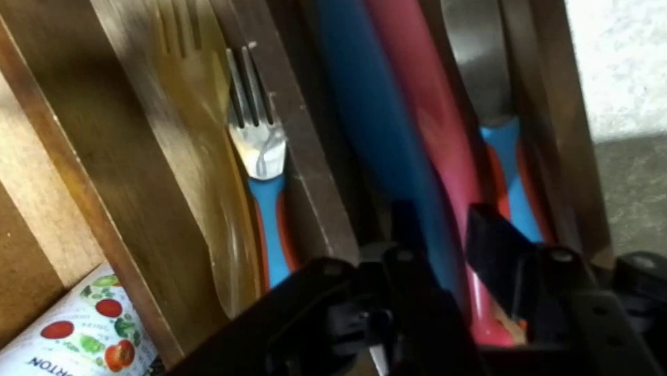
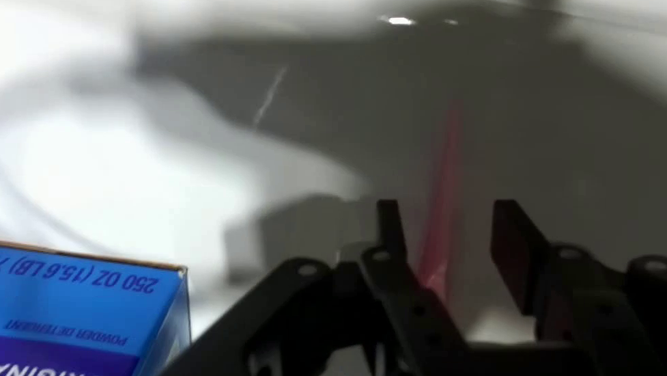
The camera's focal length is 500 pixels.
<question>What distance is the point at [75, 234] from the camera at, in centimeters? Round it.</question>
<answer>23</answer>
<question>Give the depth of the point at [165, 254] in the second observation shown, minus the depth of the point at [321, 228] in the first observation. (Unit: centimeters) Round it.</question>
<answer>7</answer>
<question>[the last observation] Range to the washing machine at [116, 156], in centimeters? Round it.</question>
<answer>22</answer>
